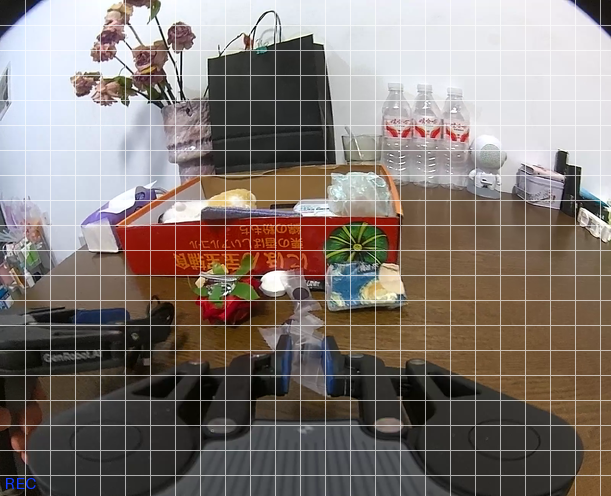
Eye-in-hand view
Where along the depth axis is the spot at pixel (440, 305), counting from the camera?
237 mm
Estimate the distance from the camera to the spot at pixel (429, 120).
471 mm
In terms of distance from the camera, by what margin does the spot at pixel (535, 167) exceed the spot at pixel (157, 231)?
156 mm
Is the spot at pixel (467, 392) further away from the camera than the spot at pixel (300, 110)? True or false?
false
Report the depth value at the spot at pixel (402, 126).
494 mm
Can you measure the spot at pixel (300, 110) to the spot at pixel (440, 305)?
440 mm
